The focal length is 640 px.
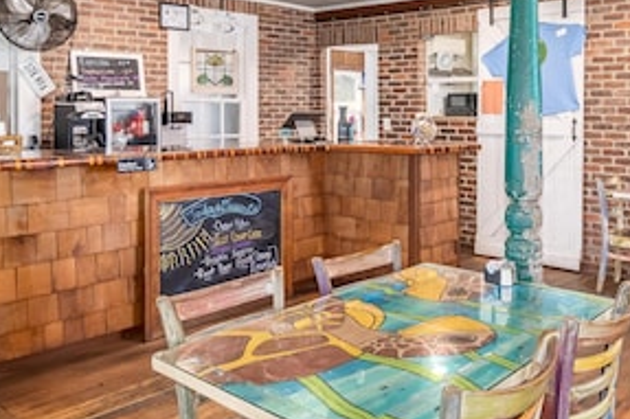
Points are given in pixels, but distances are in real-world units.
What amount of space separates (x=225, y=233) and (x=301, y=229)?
729mm

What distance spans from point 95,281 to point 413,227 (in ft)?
6.42

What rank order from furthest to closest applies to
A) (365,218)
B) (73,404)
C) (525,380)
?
1. (365,218)
2. (73,404)
3. (525,380)

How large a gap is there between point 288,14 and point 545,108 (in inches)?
119

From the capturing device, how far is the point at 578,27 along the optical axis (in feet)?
16.4

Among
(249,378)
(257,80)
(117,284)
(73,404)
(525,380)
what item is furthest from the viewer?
(257,80)

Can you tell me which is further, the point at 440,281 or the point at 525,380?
the point at 440,281

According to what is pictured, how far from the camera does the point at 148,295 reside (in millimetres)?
3920

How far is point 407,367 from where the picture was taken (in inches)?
63.0

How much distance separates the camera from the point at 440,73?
612cm

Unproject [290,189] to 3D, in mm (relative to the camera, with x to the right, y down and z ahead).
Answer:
(-144, -151, 4463)

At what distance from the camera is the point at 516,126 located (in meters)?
2.26

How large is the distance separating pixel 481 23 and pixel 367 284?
4.09 m

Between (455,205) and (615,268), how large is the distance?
1.41m

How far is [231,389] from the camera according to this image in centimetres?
153

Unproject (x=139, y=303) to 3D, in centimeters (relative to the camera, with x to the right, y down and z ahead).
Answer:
(-97, 51, 395)

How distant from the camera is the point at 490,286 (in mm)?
2158

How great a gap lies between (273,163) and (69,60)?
7.14 feet

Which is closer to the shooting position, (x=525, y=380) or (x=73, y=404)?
(x=525, y=380)

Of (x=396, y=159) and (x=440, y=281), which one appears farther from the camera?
(x=396, y=159)

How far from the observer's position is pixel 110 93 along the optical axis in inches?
220

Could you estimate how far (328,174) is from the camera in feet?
15.6

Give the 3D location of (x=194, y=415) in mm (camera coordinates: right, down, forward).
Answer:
(-293, 512, 1784)
